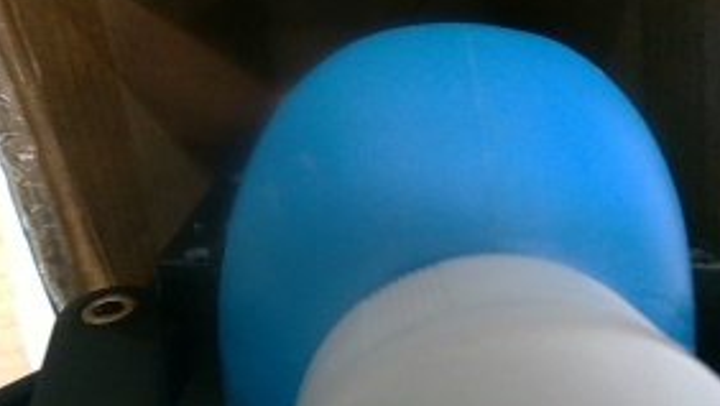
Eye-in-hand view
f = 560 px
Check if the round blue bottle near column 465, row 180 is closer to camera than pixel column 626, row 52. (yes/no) Yes.
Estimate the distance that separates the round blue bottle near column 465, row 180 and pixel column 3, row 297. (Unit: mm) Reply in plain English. Straight-line distance, the round blue bottle near column 465, row 180 to pixel column 3, row 297: 290 millimeters.
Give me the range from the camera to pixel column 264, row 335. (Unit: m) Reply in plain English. In this image, the depth of pixel column 264, row 335 is roughly 0.072 meters.
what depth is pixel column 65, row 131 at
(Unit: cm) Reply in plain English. Looking through the camera, pixel column 65, row 131 is about 8.5 centimeters away.
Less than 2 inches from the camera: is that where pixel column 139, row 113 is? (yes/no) No.
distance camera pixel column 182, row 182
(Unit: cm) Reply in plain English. Measured from the camera, pixel column 182, row 182 is 10.7 centimeters away.
